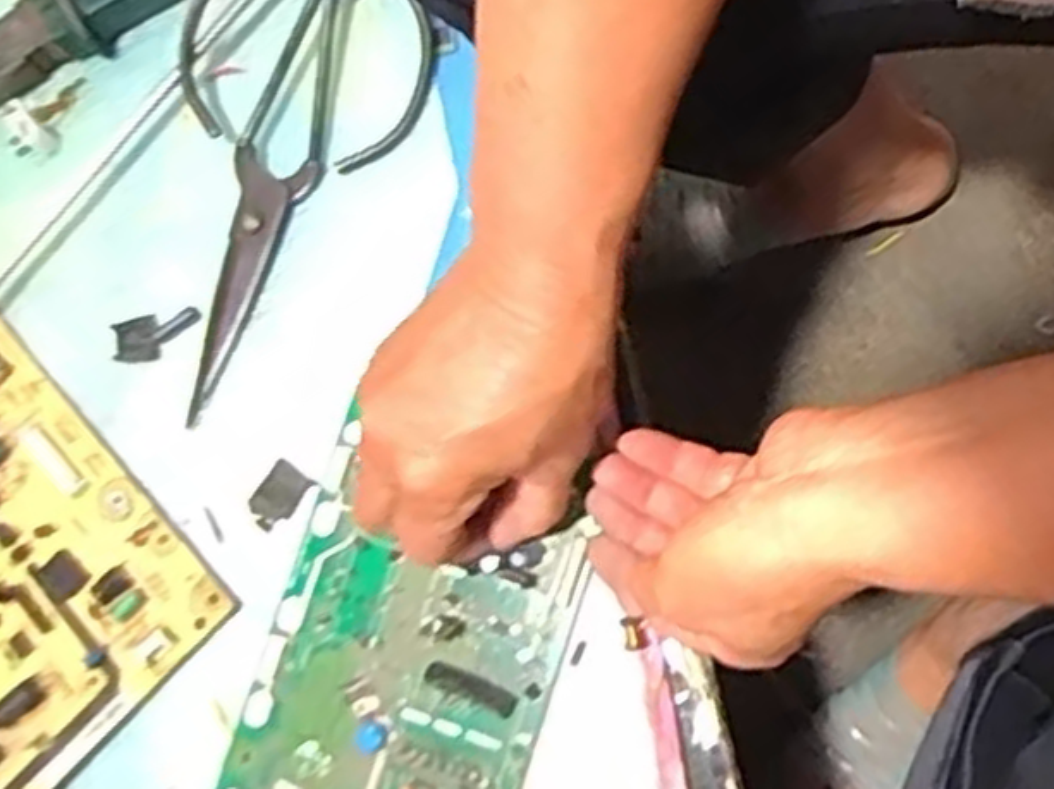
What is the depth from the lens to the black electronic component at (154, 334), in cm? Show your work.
Edges: (112, 330), (201, 313)
Actual size across the view ≈ 3.8 cm
Apparent size = √((201 - 112)² + (330 - 313)²) = 91 px
Focal length ≈ 1130 px
Depth = focal length · actual size / apparent size = 1130 · 3.8 / 91 = 47.2 cm
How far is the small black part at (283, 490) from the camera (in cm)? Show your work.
Edges: (299, 469), (258, 525)
Actual size across the view ≈ 2.7 cm
Apparent size = √((299 - 258)² + (525 - 469)²) = 69 px
Depth = focal length · actual size / apparent size = 1130 · 2.7 / 69 = 44.2 cm
